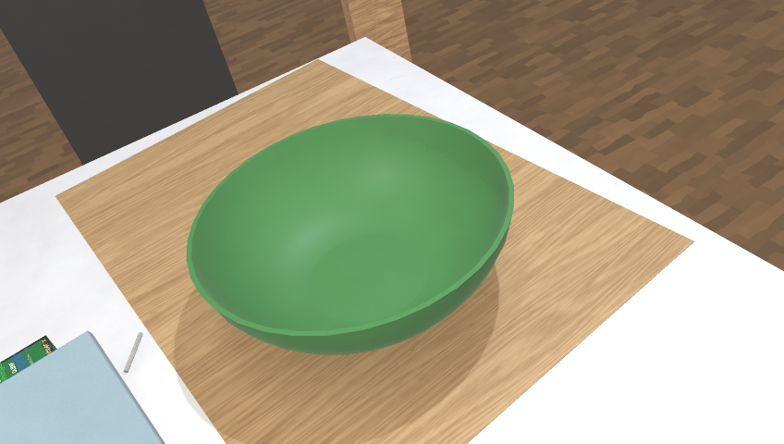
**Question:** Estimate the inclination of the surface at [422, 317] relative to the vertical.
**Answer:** 14°

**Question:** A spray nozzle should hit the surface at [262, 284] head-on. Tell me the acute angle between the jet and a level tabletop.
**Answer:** 50°

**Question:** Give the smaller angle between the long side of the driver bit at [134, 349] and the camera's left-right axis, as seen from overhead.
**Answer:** 89°

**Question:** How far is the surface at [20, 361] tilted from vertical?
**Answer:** 90°

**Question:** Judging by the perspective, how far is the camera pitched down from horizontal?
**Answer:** 40°

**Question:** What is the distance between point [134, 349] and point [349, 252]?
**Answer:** 6 inches

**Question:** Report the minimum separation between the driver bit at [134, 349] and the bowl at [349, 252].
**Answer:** 3 inches

